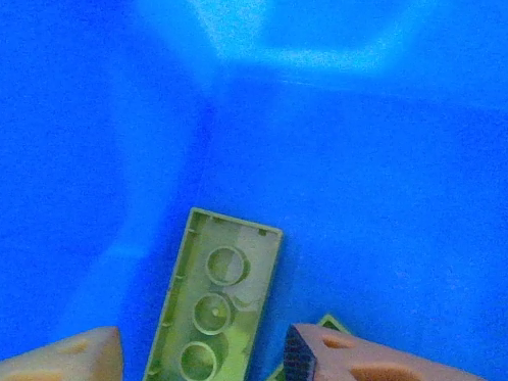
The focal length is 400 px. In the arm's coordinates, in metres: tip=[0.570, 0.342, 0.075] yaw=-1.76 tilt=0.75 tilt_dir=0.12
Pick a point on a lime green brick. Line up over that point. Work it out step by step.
Lime green brick: at (213, 330)
Where the gripper would land: (238, 333)
Offset right in the picture ~ -0.007 m
Offset up in the picture ~ 0.001 m
Picture right, in the arm's axes = (cos(yaw), sin(yaw)) = (cos(-1.76), sin(-1.76)) = (-0.188, -0.982)
Picture up, in the arm's axes = (-sin(yaw), cos(yaw)) = (0.982, -0.188)
Move = offset right * picture right + offset up * picture up = -0.007 * (-0.188, -0.982) + 0.001 * (0.982, -0.188) = (0.002, 0.007) m
New position = tip + move = (0.570, 0.342) + (0.002, 0.007) = (0.572, 0.349) m
Length of the move = sqrt(0.002**2 + 0.007**2) = 0.007 m
Already lined up (within 0.02 m)? 0.007 < 0.02, so yes
